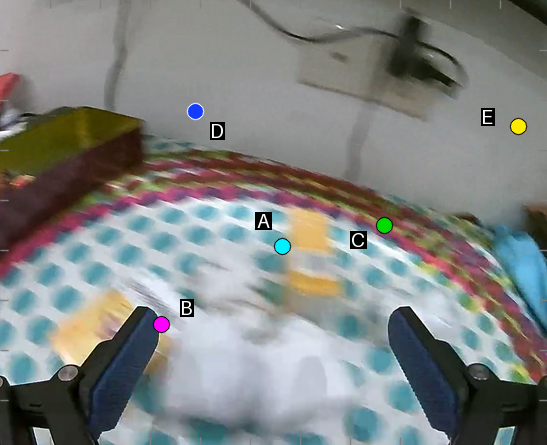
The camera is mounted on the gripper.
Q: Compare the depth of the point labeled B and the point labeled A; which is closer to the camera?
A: The point labeled B
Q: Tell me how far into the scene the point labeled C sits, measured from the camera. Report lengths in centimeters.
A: 32.8 centimetres
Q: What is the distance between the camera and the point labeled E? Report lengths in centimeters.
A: 28.6 centimetres
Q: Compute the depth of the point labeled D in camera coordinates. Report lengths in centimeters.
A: 40.1 centimetres
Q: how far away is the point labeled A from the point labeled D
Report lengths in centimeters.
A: 25.3 centimetres
